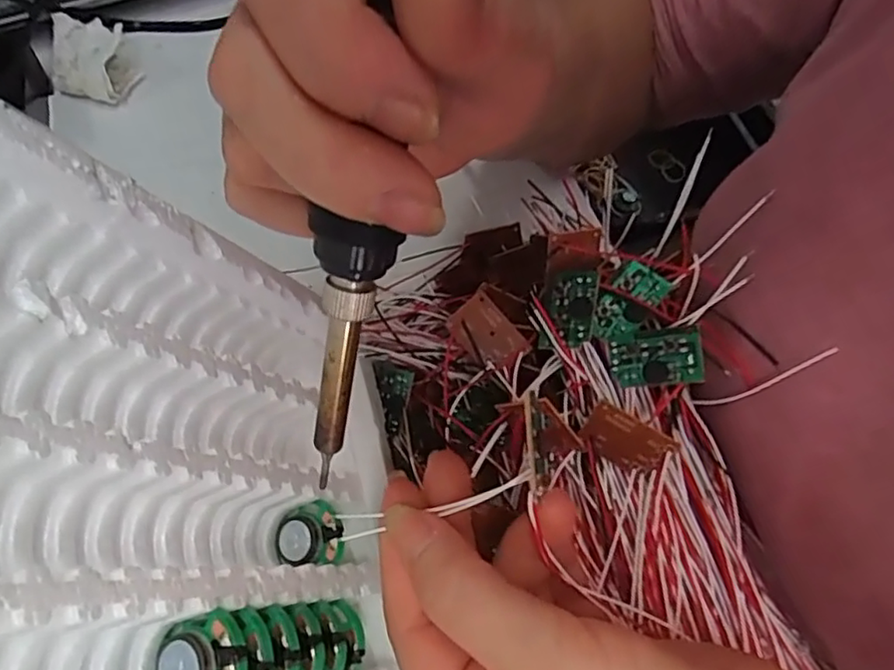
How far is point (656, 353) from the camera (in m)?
0.207
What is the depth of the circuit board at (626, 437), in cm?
21.1
